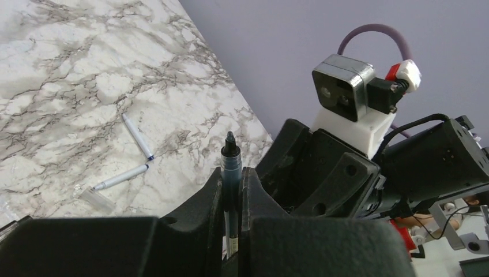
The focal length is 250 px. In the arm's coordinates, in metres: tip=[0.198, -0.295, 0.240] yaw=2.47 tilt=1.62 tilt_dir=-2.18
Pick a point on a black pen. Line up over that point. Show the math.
Black pen: pixel (230, 164)
Going straight down, the gripper lands at: (76, 262)
Offset right in the image ~ -0.024 m, after correcting for the viewing angle (in raw pixels, the point is right of the landing spot)
Offset up in the image ~ -0.021 m, after correcting for the viewing angle (in raw pixels, the point is above the landing spot)
Image right, in the arm's axes = (cos(yaw), sin(yaw)) = (cos(2.47), sin(2.47)) = (-0.783, 0.622)
Image up, in the arm's axes = (-sin(yaw), cos(yaw)) = (-0.622, -0.783)
Move = offset right * image right + offset up * image up = -0.024 * (-0.783, 0.622) + (-0.021) * (-0.622, -0.783) = (0.032, 0.002) m
Target = tip + move = (0.198, -0.295) + (0.032, 0.002) = (0.230, -0.293) m
Length of the move = sqrt(0.032**2 + 0.002**2) = 0.032 m
Lined up before the move (within 0.02 m)? 0.032 >= 0.02, so no
